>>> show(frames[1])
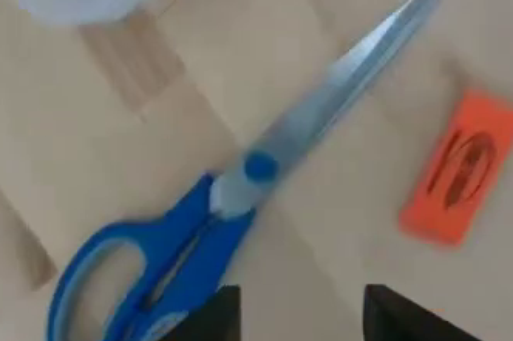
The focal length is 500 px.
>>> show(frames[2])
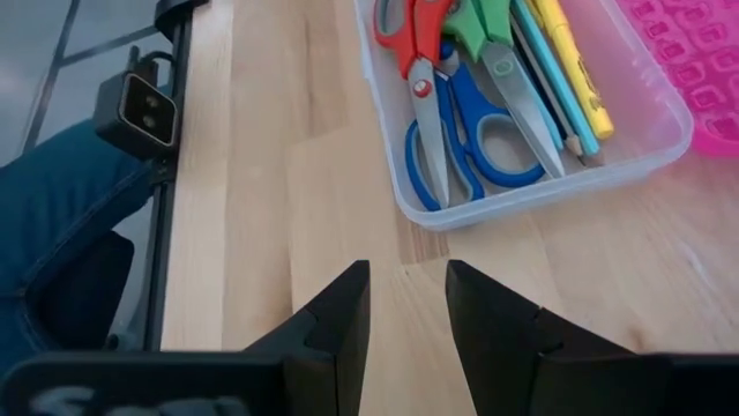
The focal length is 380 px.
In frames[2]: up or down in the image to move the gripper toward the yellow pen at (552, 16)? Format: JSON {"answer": "up"}
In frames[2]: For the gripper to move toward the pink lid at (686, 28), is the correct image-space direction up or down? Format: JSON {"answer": "up"}
